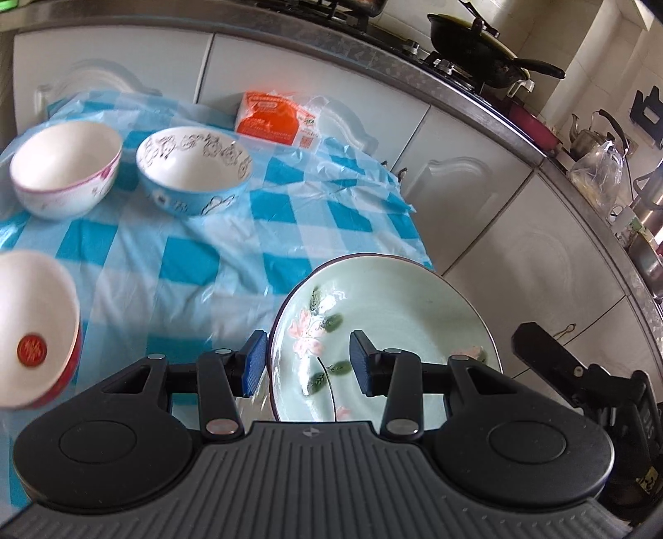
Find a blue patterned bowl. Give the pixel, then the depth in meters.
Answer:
(195,170), 0.319 meters

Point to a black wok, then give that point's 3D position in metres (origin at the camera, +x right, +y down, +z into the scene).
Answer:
(477, 46), at (0.381, -0.502, 0.514)

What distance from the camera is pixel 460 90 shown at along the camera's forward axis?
45.8 centimetres

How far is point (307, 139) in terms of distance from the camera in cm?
43.3

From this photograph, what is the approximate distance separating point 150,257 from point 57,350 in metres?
0.123

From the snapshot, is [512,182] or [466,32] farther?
[512,182]

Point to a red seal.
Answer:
(32,351)

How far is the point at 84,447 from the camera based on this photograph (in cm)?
4.2

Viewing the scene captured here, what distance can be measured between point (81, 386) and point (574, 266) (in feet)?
2.836

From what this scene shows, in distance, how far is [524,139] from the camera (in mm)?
547

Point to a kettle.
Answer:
(593, 133)

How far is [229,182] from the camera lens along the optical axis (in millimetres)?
317

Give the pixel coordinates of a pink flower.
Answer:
[306,333]

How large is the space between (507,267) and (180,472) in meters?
0.884

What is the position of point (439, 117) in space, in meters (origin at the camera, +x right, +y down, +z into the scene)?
(0.243, -0.279, 0.522)

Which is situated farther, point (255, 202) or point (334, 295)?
point (255, 202)

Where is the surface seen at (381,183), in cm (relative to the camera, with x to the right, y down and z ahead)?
(11.2, -12.8, 49.4)

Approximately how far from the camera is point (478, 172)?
0.643m

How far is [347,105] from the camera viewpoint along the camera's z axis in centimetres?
48.7

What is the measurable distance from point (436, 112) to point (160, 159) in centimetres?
49.2

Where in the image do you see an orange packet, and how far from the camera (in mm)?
(274, 118), 405 mm

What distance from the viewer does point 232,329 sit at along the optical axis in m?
0.238

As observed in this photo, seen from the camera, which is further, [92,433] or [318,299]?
[318,299]
